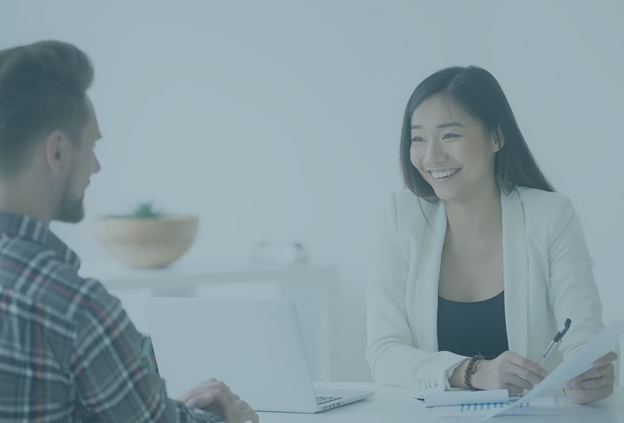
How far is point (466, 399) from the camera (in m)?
2.73
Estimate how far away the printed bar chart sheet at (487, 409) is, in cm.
269.6
